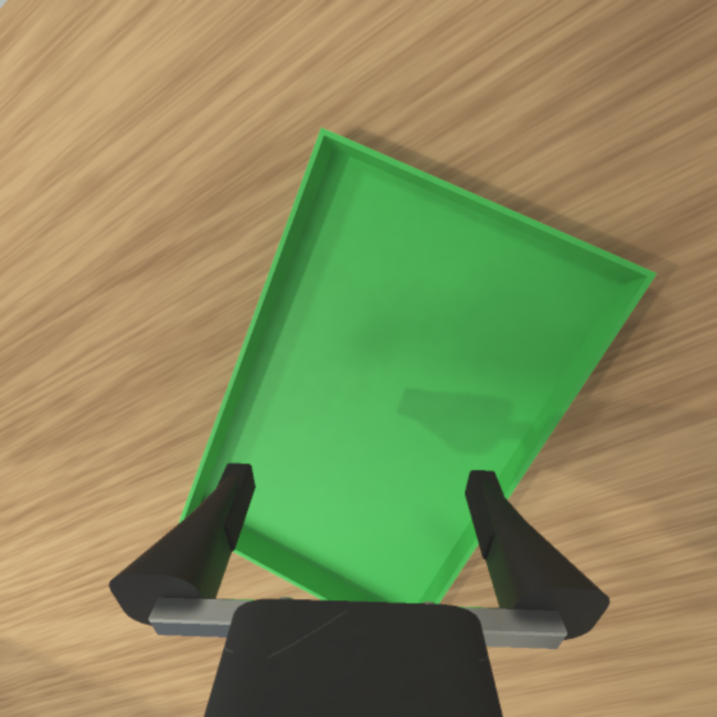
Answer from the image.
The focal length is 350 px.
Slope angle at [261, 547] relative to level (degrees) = 89
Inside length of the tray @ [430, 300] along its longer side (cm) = 23
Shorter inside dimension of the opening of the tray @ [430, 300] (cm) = 15
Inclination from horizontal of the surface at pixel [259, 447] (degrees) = 0
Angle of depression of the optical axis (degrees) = 75
